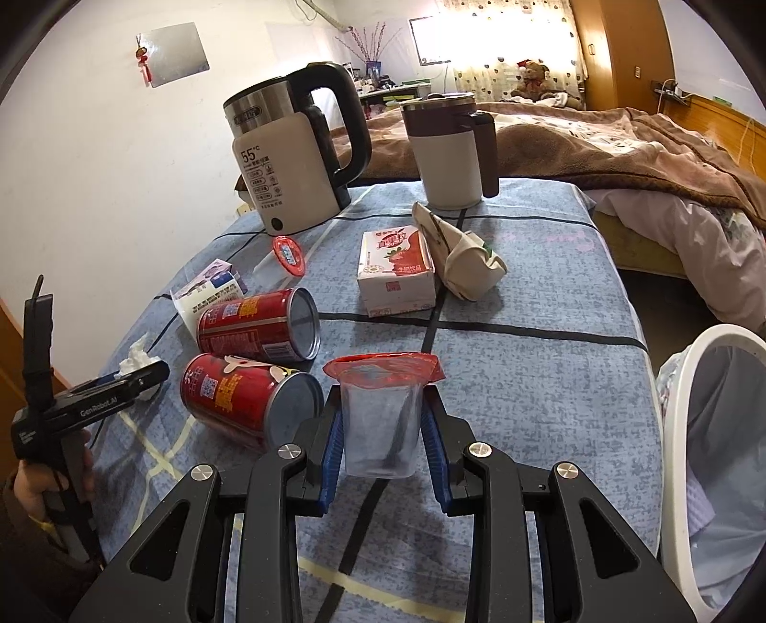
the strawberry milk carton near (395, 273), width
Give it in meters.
I'd estimate 0.052 m.
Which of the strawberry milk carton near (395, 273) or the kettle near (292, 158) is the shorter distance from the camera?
The strawberry milk carton is nearer the lens.
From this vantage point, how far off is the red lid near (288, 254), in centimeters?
Looks like 27.5 cm.
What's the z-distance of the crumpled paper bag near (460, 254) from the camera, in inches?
Maybe 7.2 in.
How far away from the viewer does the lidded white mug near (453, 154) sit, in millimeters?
Its depth is about 275 mm.
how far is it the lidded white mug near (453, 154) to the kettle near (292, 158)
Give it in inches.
The distance is about 7.8 in.
